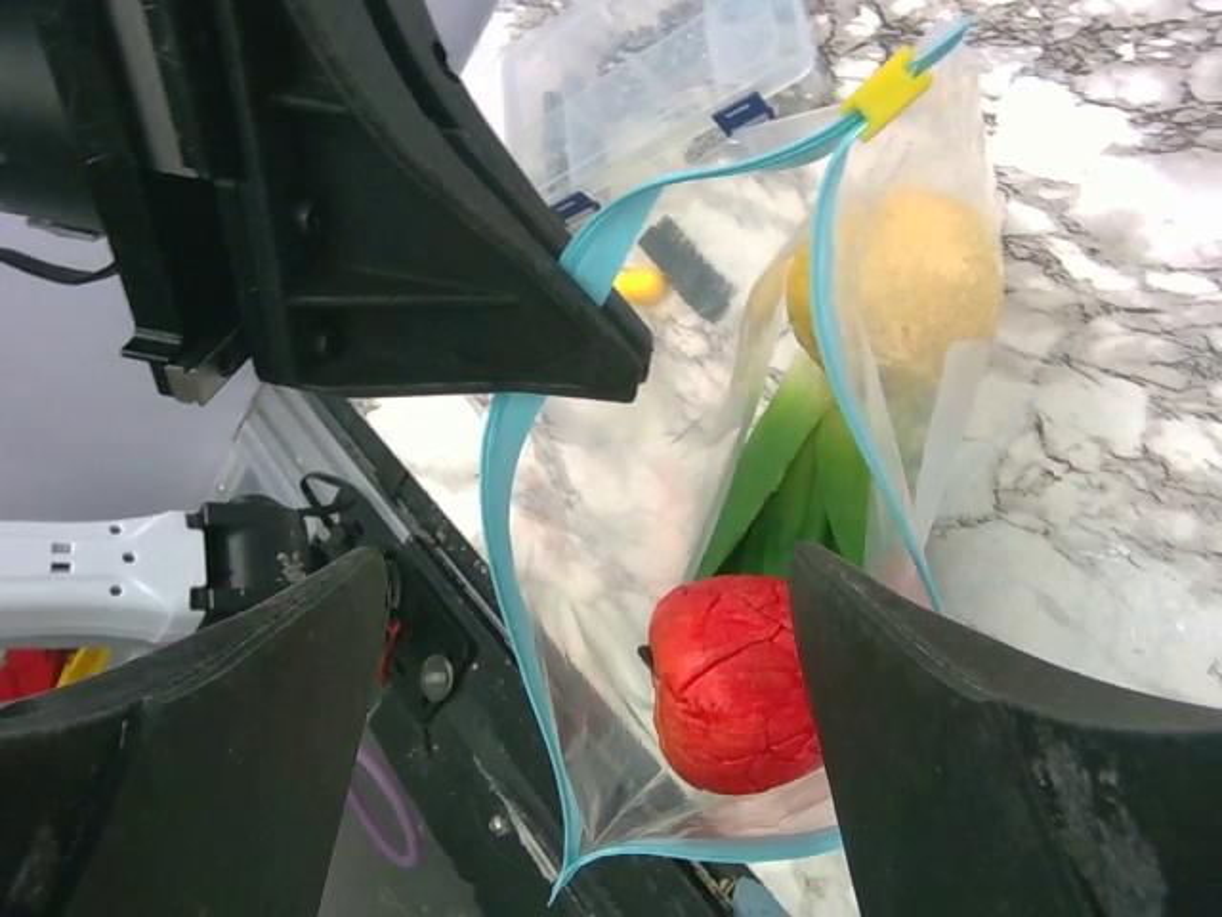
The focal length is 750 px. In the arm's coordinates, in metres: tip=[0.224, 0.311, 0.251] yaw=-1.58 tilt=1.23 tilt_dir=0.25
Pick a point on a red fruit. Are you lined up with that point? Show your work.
Red fruit: at (732, 707)
Spot straight below the gripper: (767, 594)
Gap right in the image ~ -0.007 m
Gap up in the image ~ -0.030 m
Image right, in the arm's axes = (cos(yaw), sin(yaw)) = (cos(-1.58), sin(-1.58)) = (-0.009, -1.000)
Image up, in the arm's axes = (-sin(yaw), cos(yaw)) = (1.000, -0.009)
Move = gap right * image right + gap up * image up = -0.007 * (-0.009, -1.000) + (-0.030) * (1.000, -0.009) = (-0.030, 0.007) m
Target = tip + move = (0.224, 0.311) + (-0.030, 0.007) = (0.194, 0.318) m
Length of the move = sqrt((-0.030)**2 + 0.007**2) = 0.031 m
Lined up (within 0.02 m)? 0.031 >= 0.02, so no
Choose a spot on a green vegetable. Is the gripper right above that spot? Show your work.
Green vegetable: at (799, 402)
Spot straight below the gripper: (767, 594)
Gap right in the image ~ -0.015 m, after correcting for the viewing angle (in raw pixels, the point is right of the landing spot)
Gap up in the image ~ 0.084 m
Image right, in the arm's axes = (cos(yaw), sin(yaw)) = (cos(-1.58), sin(-1.58)) = (-0.009, -1.000)
Image up, in the arm's axes = (-sin(yaw), cos(yaw)) = (1.000, -0.009)
Move = gap right * image right + gap up * image up = -0.015 * (-0.009, -1.000) + 0.084 * (1.000, -0.009) = (0.084, 0.014) m
Target = tip + move = (0.224, 0.311) + (0.084, 0.014) = (0.308, 0.325) m
Length of the move = sqrt(0.084**2 + 0.014**2) = 0.085 m
Lined up (within 0.02 m)? 0.085 >= 0.02, so no
